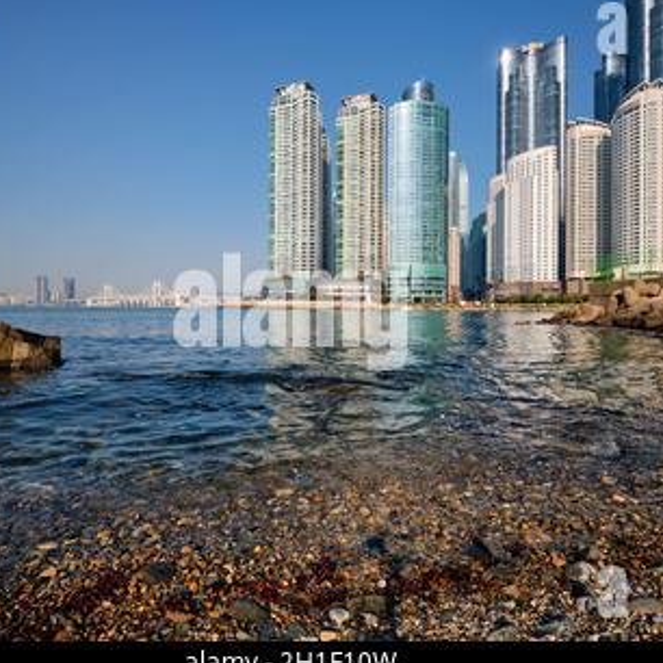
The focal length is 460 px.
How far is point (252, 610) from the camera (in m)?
3.379
